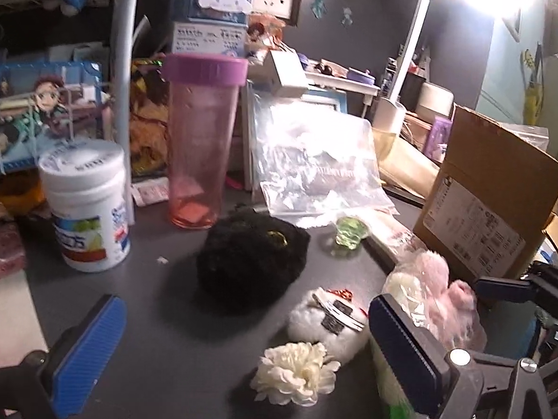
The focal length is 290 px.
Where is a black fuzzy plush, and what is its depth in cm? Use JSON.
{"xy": [249, 266], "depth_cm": 19.5}
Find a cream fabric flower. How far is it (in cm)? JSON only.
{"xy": [294, 372], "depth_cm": 14.5}
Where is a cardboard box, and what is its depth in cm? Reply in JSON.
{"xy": [494, 195], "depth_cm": 21.9}
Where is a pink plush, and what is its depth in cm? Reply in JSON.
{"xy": [445, 294], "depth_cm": 18.2}
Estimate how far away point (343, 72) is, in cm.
45.4
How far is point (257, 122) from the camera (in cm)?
32.5
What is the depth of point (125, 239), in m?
0.23
